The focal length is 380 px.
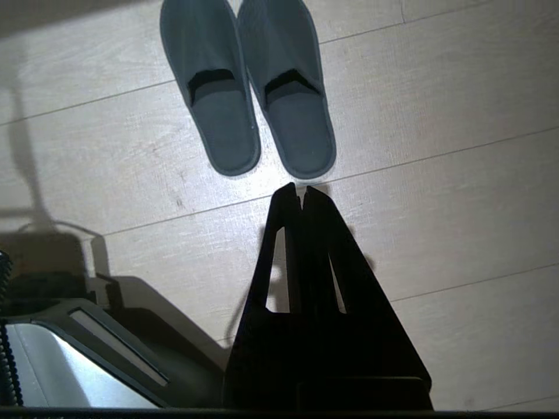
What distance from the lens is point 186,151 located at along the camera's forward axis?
56.0cm

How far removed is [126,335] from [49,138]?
1.127 ft

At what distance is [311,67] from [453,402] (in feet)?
1.793

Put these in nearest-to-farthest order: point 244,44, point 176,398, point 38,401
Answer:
point 38,401 < point 176,398 < point 244,44

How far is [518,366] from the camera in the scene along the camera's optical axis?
578 millimetres

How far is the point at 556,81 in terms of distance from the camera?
0.548 meters

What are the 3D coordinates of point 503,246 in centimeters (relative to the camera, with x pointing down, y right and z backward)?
(5.5, 33.4, -56.6)

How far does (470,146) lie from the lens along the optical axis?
0.556 meters

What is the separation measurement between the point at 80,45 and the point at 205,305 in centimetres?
43.0

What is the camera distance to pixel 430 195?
561 millimetres

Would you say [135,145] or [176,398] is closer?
[176,398]

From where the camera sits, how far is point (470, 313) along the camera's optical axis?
0.573 meters

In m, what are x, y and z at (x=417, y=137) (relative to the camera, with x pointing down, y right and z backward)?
(-0.106, 0.203, -0.555)

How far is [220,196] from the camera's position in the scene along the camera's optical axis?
1.850 feet

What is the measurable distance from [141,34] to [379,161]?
1.303ft

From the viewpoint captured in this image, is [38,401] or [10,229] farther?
[10,229]

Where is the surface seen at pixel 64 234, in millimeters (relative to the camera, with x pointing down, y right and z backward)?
(39, -329, -568)

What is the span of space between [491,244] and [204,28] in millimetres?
509

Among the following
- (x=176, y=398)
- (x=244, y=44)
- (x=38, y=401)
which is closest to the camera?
(x=38, y=401)

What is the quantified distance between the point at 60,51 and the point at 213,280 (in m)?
0.409

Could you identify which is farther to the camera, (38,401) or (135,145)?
(135,145)

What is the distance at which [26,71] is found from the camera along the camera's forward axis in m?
0.551

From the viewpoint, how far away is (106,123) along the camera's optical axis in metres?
0.557
